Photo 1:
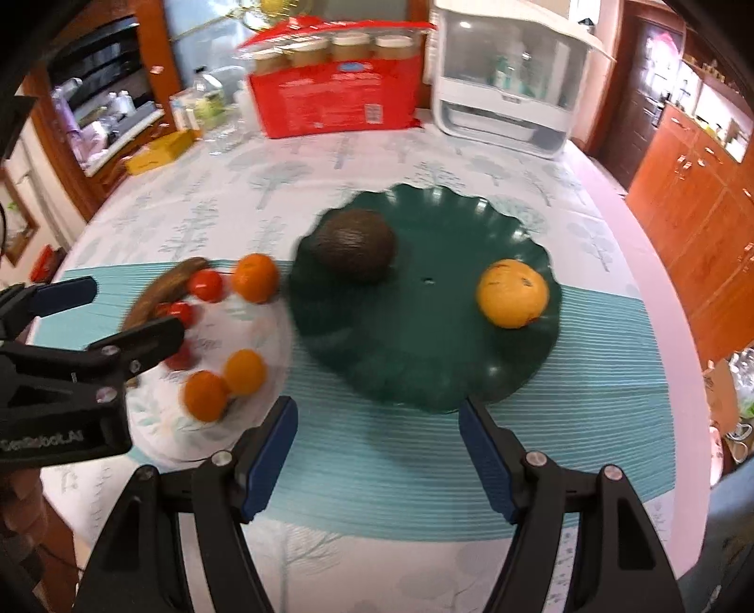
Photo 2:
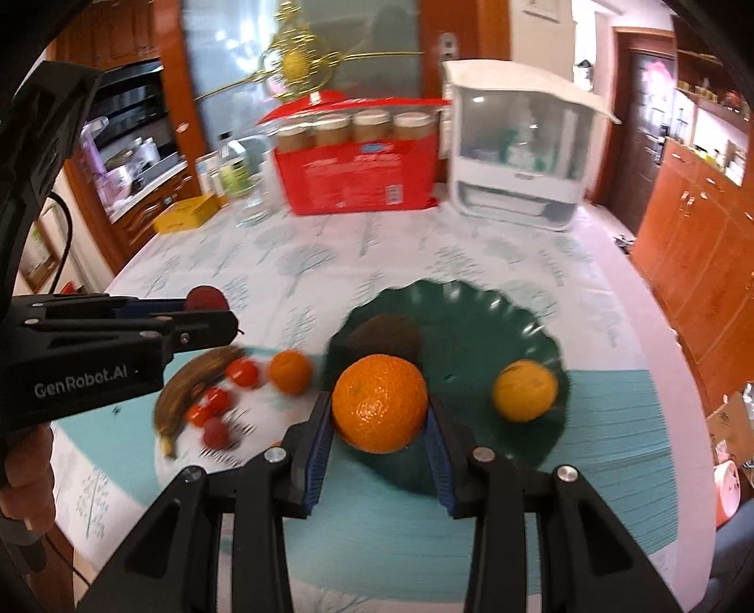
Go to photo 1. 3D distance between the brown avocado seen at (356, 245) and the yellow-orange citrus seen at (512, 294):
0.121 m
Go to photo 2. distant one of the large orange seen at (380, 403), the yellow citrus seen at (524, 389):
The yellow citrus
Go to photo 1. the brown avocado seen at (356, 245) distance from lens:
0.212 m
